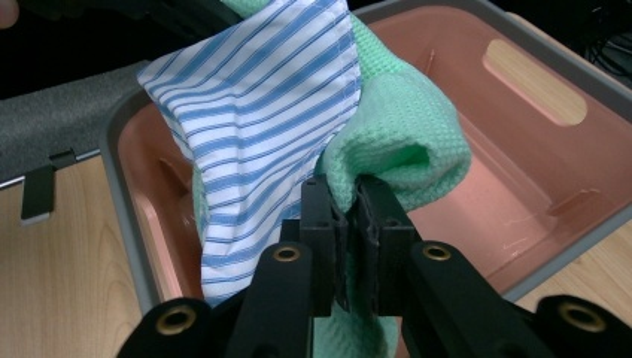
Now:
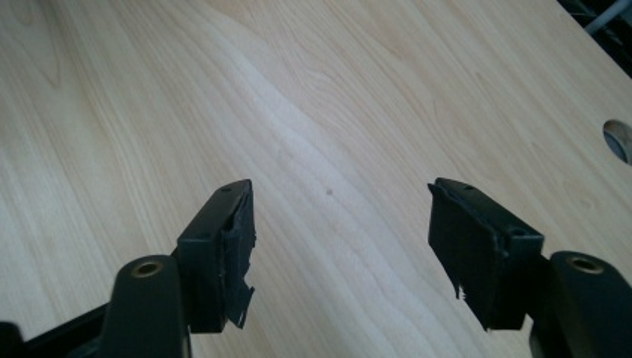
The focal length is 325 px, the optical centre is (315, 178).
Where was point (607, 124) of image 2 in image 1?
out of view
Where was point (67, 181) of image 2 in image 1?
out of view
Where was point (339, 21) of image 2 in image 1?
out of view
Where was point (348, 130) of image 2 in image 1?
out of view
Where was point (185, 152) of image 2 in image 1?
out of view
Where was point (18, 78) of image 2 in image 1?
out of view
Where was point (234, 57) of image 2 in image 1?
out of view
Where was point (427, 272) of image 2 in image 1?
out of view
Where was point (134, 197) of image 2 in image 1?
out of view
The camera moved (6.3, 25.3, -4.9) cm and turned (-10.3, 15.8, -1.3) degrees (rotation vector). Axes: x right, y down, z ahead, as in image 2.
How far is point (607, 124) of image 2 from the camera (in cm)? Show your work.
Same point in image 1: out of view, so can't triangulate
Depth ≈ 30.5 cm
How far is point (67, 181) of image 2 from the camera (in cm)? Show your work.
Same point in image 1: out of view, so can't triangulate
Depth ≈ 17.1 cm
